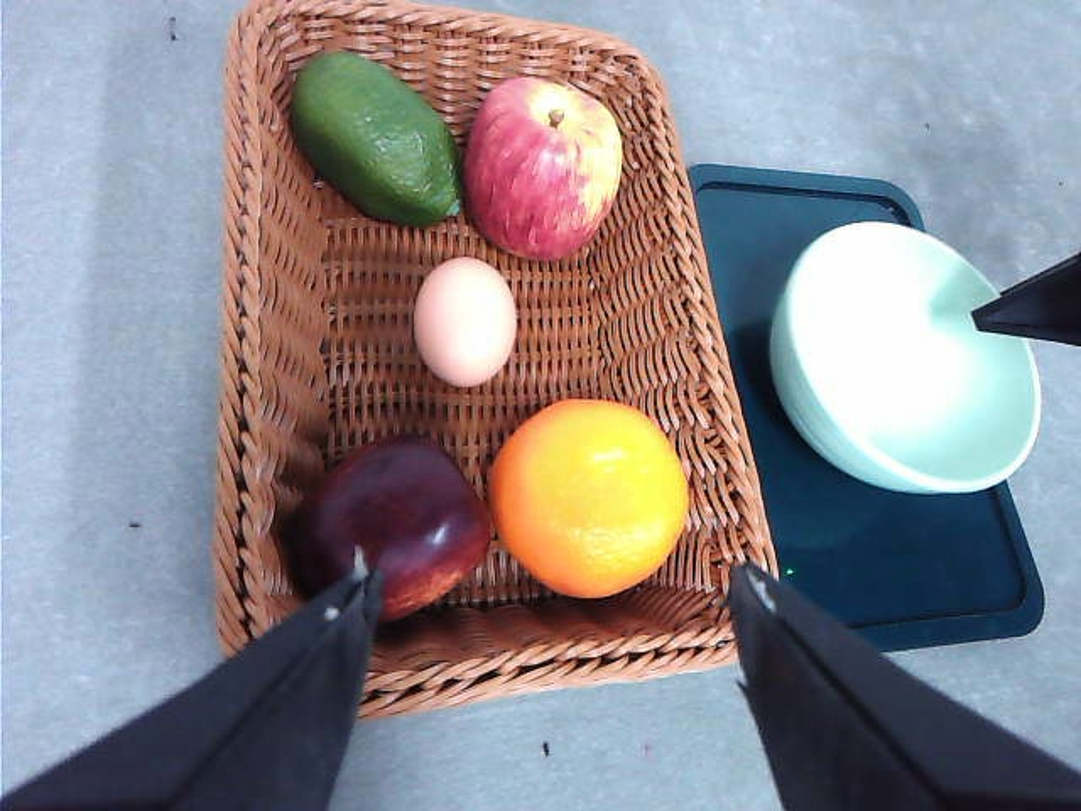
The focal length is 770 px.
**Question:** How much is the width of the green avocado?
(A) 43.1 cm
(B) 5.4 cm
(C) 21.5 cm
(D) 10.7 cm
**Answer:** (B) 5.4 cm

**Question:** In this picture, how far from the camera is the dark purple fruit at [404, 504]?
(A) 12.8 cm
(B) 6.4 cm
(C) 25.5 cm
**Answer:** (C) 25.5 cm

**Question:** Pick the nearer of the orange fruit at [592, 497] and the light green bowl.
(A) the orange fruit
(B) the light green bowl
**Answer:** (A) the orange fruit

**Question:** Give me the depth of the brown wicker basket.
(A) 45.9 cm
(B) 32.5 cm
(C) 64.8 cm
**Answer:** (B) 32.5 cm

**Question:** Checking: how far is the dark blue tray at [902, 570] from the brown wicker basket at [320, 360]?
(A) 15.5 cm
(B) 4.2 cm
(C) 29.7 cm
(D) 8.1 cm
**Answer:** (C) 29.7 cm

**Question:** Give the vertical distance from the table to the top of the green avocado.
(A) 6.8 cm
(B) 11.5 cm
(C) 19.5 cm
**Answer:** (A) 6.8 cm

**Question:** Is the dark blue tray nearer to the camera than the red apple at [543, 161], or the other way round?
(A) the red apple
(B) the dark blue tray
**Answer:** (A) the red apple

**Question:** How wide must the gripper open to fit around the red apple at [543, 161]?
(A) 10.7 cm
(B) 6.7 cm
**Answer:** (B) 6.7 cm

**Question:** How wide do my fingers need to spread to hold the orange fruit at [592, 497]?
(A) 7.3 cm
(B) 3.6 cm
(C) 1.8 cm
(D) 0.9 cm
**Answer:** (A) 7.3 cm

